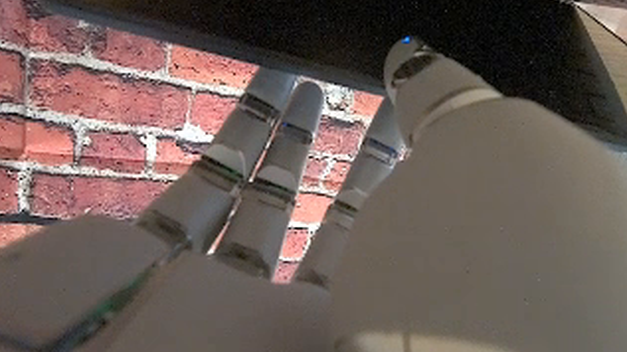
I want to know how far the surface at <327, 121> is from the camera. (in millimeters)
about 740 mm
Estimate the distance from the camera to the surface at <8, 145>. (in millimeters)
about 601 mm
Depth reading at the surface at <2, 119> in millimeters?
about 590 mm
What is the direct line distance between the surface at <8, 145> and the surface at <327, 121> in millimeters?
about 444 mm
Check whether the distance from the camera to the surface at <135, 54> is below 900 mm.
yep
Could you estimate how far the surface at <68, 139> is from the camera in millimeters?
about 617 mm
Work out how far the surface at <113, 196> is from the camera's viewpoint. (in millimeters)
about 666 mm
